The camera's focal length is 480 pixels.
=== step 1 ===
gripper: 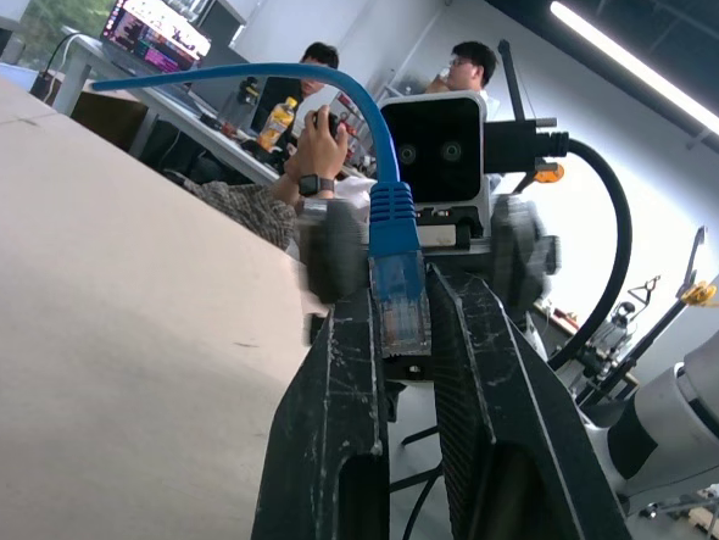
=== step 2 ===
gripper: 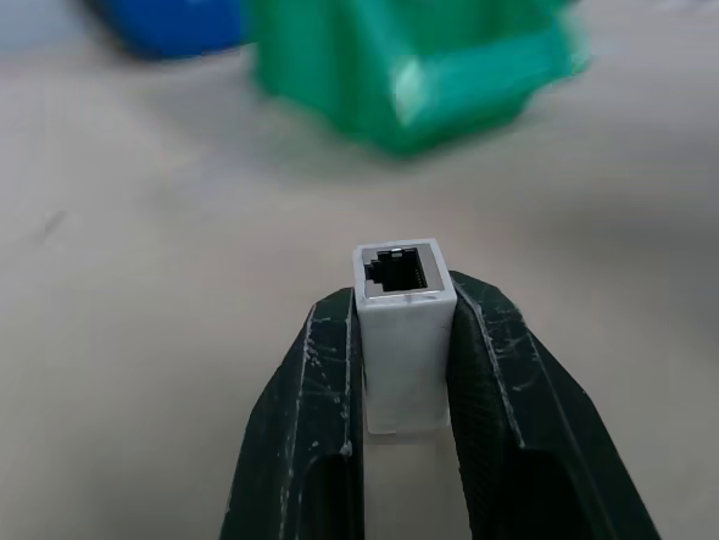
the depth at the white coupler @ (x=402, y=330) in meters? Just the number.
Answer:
0.085
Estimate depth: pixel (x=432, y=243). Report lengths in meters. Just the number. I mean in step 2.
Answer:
0.096
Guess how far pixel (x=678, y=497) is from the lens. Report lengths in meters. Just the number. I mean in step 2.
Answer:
0.086
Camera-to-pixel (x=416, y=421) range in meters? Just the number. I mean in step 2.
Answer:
0.096
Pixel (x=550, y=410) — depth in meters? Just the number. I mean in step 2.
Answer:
0.060
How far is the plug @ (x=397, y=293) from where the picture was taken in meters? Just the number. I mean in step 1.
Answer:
0.095
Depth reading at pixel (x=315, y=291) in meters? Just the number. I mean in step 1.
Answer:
0.163
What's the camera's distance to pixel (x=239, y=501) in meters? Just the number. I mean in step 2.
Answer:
0.055
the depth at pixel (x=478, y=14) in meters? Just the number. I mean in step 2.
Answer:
0.249
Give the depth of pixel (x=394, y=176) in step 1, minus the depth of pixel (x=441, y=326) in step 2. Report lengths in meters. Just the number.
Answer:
0.034
